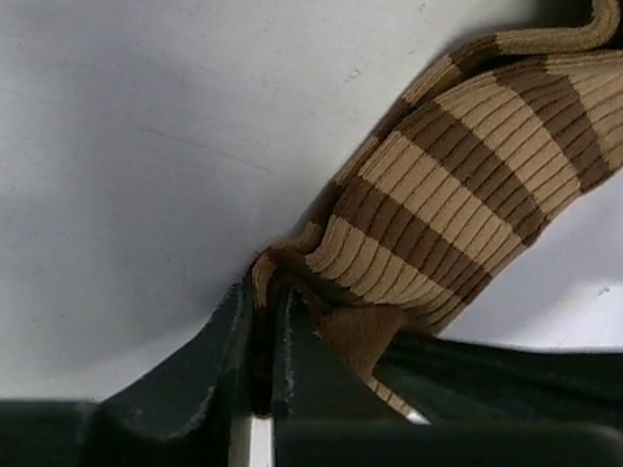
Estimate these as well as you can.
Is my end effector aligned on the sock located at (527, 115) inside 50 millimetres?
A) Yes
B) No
B
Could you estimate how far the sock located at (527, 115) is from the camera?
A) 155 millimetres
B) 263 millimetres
A
